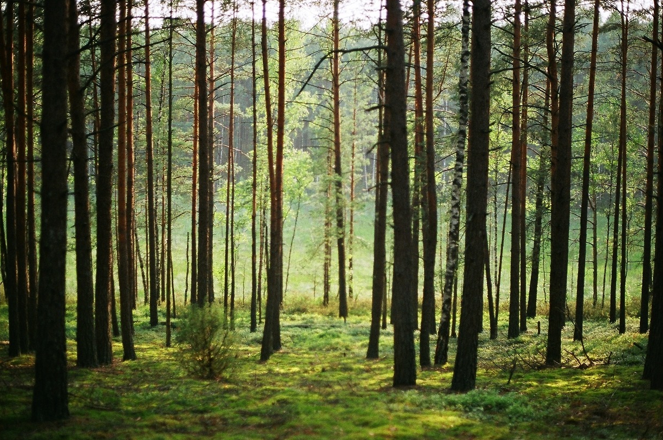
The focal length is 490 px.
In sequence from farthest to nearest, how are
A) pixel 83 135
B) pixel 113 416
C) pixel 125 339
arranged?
pixel 125 339, pixel 83 135, pixel 113 416

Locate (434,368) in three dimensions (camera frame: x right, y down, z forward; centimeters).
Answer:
(273, 392, 1305)

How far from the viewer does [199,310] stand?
11.3 metres

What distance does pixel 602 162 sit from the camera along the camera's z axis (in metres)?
31.3

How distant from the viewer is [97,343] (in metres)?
12.3

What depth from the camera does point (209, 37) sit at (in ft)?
75.5

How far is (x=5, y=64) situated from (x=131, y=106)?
4271mm

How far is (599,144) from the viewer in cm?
3820

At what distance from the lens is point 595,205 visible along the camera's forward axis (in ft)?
103

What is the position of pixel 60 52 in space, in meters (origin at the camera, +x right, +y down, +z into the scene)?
(-3.73, -2.31, 6.74)

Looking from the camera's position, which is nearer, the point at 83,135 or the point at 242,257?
the point at 83,135

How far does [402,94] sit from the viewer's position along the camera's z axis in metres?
9.44

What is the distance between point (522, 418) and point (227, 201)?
56.2 ft

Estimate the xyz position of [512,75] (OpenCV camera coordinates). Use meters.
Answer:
(7.72, -6.18, 21.12)

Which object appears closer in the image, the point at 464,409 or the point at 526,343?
the point at 464,409

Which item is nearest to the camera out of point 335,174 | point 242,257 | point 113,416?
point 113,416

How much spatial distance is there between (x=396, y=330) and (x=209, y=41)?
16.2 metres

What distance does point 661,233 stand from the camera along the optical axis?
895 centimetres

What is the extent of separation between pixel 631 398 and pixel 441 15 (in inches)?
503

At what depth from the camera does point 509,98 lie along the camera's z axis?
25030mm

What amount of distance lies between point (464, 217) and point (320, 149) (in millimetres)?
12595

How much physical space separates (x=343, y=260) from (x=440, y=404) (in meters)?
17.9
